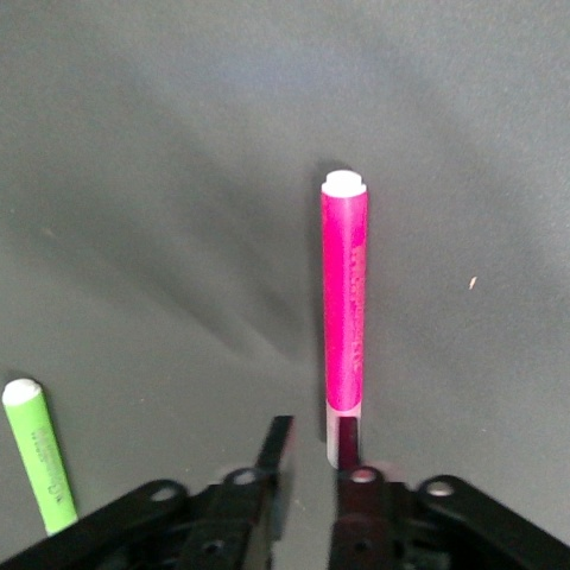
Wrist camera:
### How far to the side of the end effector does the pink marker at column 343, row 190 lie? No need to be exact.
right: 10 mm

### Tell me whether the hand should shift up or down, as the wrist camera sees it, to point at the pink marker.
up

